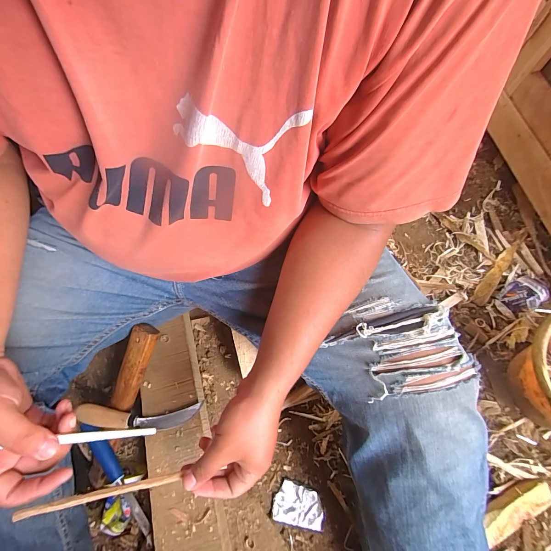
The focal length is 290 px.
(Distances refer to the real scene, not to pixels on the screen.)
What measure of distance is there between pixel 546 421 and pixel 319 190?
1.988ft

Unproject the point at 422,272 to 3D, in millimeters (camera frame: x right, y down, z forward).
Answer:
(364, -9, 726)

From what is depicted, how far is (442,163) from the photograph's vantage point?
0.263 metres

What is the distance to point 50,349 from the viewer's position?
0.423 metres

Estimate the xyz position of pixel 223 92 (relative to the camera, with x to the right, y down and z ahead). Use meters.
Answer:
(-0.037, -0.130, 0.209)

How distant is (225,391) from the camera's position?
588mm

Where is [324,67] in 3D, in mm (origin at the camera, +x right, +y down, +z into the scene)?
(31, -129, 182)

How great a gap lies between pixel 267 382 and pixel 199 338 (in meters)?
0.324

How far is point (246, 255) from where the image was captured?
34.5cm

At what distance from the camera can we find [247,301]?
42.7 centimetres

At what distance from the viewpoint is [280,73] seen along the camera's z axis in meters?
0.191

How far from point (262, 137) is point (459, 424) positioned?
38.6 centimetres

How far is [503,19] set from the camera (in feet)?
0.578

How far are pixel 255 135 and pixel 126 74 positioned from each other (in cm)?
9.6

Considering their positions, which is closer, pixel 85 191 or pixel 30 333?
pixel 85 191

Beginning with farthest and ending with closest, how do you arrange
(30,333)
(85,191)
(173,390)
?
(173,390) → (30,333) → (85,191)

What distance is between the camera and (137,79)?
0.207m

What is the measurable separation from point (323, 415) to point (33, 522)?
47.4 cm

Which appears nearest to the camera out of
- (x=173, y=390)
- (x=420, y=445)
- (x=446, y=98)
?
(x=446, y=98)

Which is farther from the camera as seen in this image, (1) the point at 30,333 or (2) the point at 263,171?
(1) the point at 30,333

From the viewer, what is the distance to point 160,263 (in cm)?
33.7

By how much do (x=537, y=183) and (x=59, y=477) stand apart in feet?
3.276

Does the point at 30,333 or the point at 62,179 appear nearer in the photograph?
the point at 62,179
